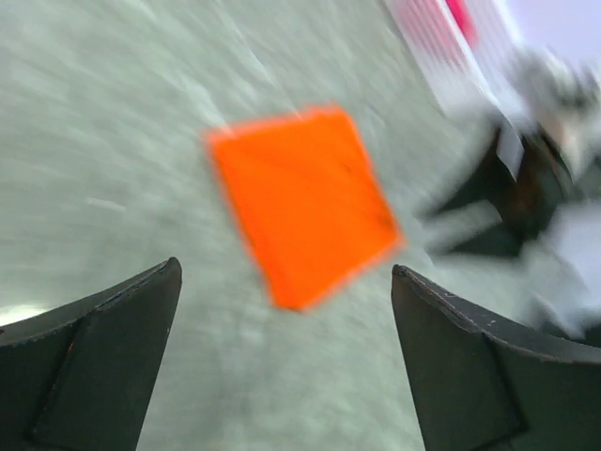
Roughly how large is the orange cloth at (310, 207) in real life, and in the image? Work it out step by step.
Physical size ≈ 19.6 cm
Edge pixels: (272, 119), (343, 281)
Apparent size = √((343 − 272)² + (281 − 119)²) = 177 px
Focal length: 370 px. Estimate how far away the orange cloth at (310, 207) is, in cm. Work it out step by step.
Depth = focal length × physical size / apparent size = 370 × 19.6 / 177 = 41.0 cm
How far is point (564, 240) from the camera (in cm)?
81.2
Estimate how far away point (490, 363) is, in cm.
7.2
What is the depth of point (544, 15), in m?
0.697
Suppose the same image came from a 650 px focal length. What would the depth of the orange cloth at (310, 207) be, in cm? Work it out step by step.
Depth = focal length × physical size / apparent size = 650 × 19.6 / 177 = 72.0 cm
